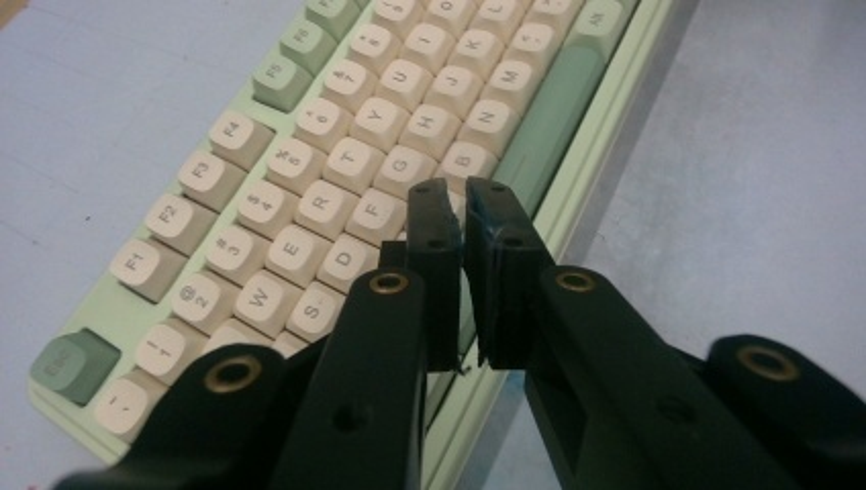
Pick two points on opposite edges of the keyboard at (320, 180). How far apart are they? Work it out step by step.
Physical size ≈ 23.2 cm
Endpoints: (97, 283), (665, 21)
Apparent size = √((665 − 97)² + (283 − 21)²) = 626 px
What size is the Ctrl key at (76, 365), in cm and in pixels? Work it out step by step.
Physical size ≈ 1.9 cm
Endpoints: (47, 345), (100, 381)
Apparent size = √((100 − 47)² + (381 − 345)²) = 64 px
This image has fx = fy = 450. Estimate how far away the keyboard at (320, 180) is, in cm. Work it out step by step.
Distance from the camera = focal length × physical size ÷ apparent size = 450 × 23.2 ÷ 626 = 16.7 cm
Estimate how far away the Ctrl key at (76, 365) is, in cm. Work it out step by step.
Distance from the camera = focal length × physical size ÷ apparent size = 450 × 1.9 ÷ 64 = 13.4 cm
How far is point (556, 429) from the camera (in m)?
0.072
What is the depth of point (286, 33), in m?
0.175
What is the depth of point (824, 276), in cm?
14.2
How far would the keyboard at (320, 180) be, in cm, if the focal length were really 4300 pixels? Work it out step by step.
Distance from the camera = focal length × physical size ÷ apparent size = 4300 × 23.2 ÷ 626 = 159.4 cm
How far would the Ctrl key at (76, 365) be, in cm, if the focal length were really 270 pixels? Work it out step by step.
Distance from the camera = focal length × physical size ÷ apparent size = 270 × 1.9 ÷ 64 = 8.0 cm
